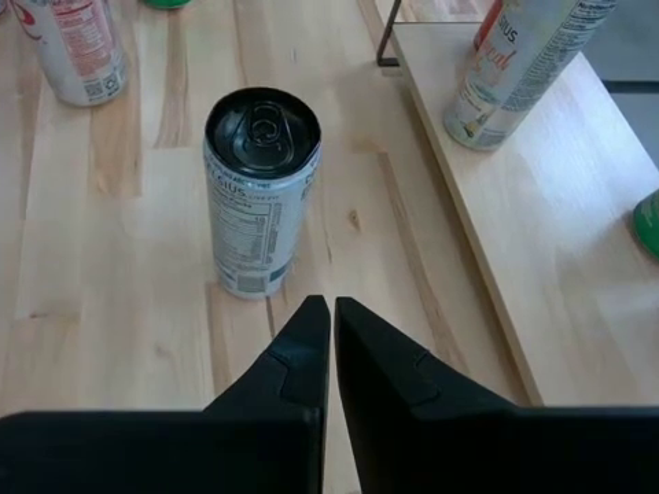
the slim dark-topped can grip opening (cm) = 5.1
